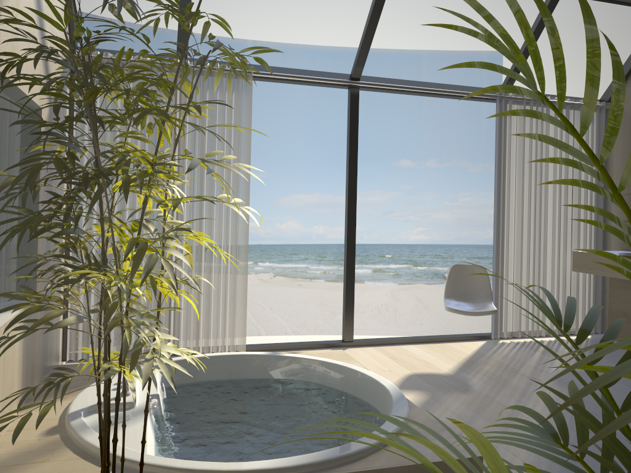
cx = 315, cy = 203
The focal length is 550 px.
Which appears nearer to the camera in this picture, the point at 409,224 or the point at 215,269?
the point at 215,269

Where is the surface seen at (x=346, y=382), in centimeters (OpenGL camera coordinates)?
(18, -104, -317)

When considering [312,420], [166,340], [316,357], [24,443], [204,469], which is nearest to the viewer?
[204,469]

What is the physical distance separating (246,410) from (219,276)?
48.3 inches

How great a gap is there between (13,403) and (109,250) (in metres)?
1.14

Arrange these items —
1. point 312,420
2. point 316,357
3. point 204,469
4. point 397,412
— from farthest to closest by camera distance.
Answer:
point 316,357 → point 312,420 → point 397,412 → point 204,469

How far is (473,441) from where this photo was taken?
45cm

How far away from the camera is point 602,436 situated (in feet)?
0.84

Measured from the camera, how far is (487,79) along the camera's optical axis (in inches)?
587

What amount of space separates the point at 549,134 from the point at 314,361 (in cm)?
289

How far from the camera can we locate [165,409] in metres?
2.82

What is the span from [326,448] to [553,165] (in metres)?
3.38

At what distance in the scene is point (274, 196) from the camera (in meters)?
14.6

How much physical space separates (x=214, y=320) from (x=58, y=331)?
1016 millimetres

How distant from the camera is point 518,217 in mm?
4648

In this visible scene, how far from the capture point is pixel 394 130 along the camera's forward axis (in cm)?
1494

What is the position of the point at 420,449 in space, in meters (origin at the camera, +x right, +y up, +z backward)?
(0.42, -0.98, -2.18)

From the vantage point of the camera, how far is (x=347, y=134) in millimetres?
4345

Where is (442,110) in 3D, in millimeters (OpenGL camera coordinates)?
(3487, 2557, -14949)

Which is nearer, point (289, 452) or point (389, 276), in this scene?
point (289, 452)

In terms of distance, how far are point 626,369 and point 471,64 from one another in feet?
1.69

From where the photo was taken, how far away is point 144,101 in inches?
51.3

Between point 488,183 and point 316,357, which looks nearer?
point 316,357
